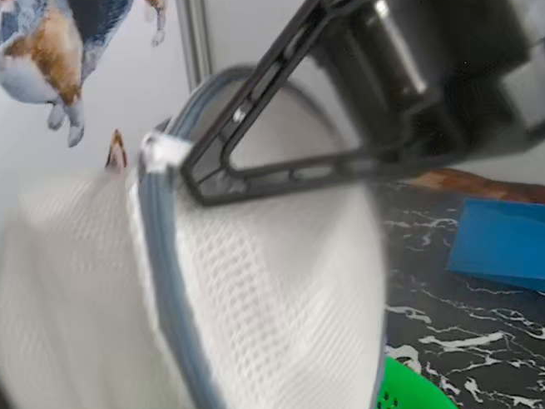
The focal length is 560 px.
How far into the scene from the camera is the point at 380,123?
0.185m

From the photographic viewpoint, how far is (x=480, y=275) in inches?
24.27

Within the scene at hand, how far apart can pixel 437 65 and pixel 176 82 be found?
67.1cm

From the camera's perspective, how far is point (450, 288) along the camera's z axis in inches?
24.04

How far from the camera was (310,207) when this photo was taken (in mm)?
202

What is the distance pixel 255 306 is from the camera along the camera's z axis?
179mm

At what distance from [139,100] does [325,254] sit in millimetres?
588

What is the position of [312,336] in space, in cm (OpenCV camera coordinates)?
(1.2, 4.2, 19.0)

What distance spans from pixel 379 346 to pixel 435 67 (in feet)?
0.327

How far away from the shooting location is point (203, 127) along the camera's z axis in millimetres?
183

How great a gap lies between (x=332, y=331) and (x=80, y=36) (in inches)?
20.79

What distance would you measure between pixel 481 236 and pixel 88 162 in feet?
1.515

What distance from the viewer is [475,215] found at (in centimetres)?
69.7

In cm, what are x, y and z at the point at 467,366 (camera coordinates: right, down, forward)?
(17.2, 13.9, 53.5)

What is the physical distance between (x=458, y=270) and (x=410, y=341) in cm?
10.7

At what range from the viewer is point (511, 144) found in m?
0.164

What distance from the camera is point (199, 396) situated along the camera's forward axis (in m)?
0.162

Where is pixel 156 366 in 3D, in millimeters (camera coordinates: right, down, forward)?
(-36, 47, 166)
